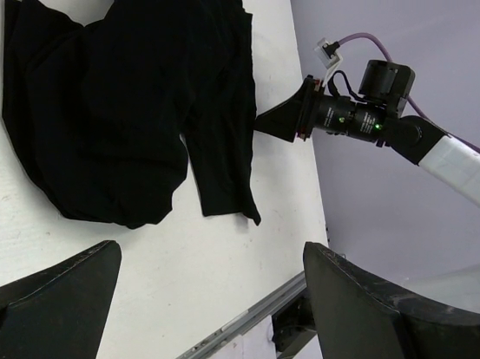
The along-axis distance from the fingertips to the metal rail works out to 11.9 cm.
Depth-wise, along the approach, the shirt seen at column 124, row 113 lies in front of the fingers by 20.4 cm.
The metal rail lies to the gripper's right.
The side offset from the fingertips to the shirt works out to 9.2 cm to the left.
